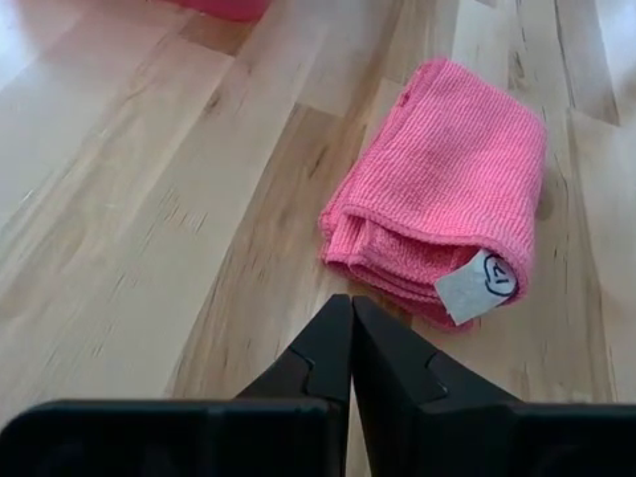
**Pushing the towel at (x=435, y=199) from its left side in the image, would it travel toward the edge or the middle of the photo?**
the edge

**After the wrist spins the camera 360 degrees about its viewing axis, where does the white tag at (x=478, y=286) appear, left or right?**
right

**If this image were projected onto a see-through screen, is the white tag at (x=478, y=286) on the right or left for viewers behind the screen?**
left

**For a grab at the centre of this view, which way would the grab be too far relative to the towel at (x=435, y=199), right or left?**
left

